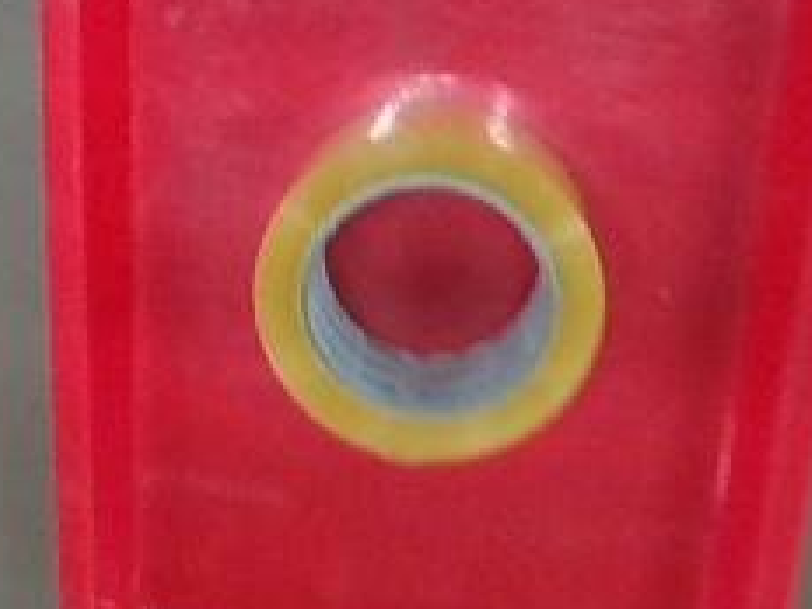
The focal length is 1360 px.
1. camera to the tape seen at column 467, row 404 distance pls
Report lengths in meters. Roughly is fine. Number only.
0.45
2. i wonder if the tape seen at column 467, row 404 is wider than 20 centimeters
Nope.
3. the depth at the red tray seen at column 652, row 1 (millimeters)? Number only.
441
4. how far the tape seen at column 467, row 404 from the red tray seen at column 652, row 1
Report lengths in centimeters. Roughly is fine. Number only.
14
